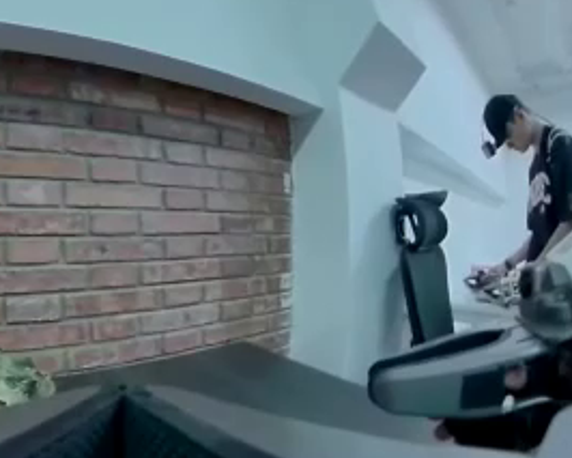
Input: does point (48, 284) sit closer to the lens than point (349, 398) does
Yes or no?
Output: Yes
Input: How far back from the lens is point (145, 106)? No need to be exact.
Output: Approximately 678 millimetres
Input: What's the depth of point (351, 379) in this frame? No need to be exact.
Output: Approximately 1003 millimetres
Input: What distance separates point (373, 347) from the camera? No need to be exact.
Output: Approximately 1085 millimetres
Input: Which is closer: point (308, 418), point (299, 39)?
Output: Point (308, 418)
